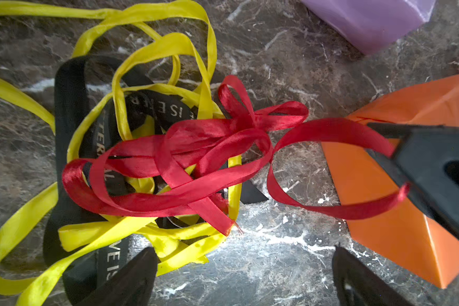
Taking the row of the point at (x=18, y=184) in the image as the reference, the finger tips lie below it.
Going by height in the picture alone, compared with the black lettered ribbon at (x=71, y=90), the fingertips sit lower.
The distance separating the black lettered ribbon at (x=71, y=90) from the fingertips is 194 mm.
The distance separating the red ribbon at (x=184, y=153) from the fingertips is 115 mm.
